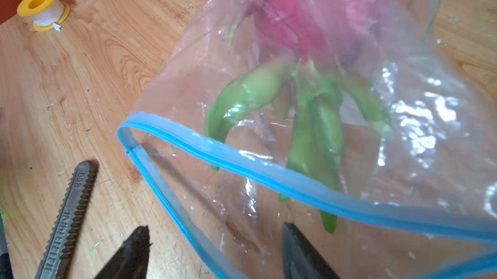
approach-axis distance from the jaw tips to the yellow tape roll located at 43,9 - 10.2 in
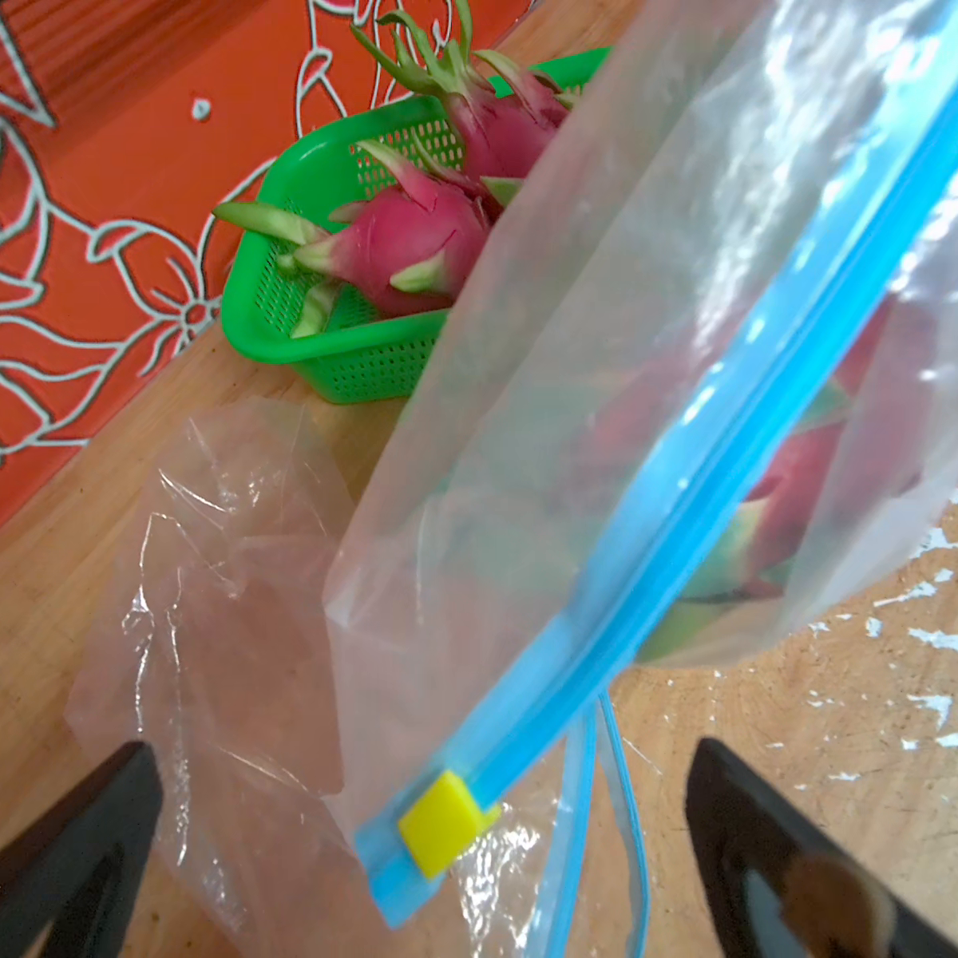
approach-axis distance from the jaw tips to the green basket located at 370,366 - 11.9 in
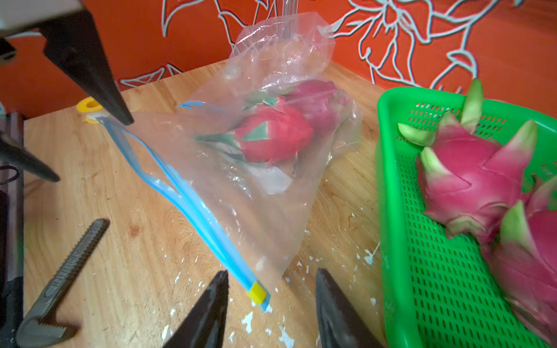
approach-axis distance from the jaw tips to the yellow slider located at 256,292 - 1.6 in
